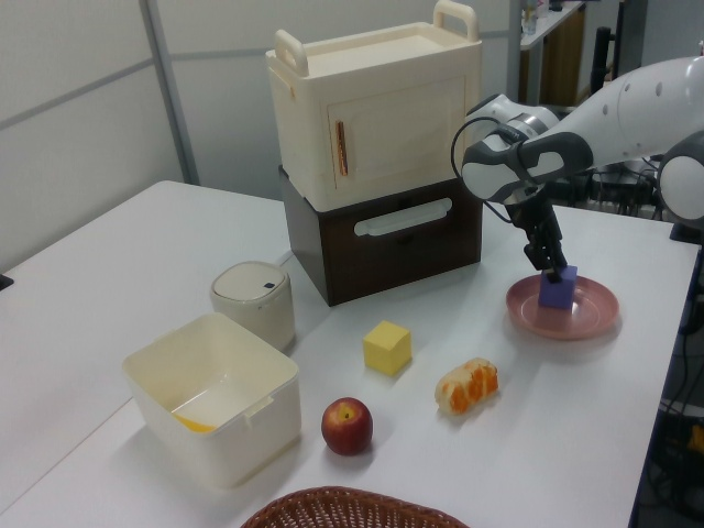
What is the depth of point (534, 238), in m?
1.19
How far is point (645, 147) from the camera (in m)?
0.81
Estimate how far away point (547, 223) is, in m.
1.22
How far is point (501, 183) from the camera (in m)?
1.01
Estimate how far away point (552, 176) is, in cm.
92.5
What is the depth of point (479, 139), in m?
1.13
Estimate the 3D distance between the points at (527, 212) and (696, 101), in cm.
45.5
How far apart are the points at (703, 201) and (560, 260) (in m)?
0.59
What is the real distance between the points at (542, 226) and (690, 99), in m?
0.49
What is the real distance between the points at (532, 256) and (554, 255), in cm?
10.3
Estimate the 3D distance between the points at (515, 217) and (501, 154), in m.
0.24
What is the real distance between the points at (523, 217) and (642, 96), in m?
0.42
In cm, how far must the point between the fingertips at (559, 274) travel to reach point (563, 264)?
2.5
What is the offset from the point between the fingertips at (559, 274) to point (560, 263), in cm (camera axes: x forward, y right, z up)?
1.4, 0.6, 2.1
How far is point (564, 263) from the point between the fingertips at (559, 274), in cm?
2.7
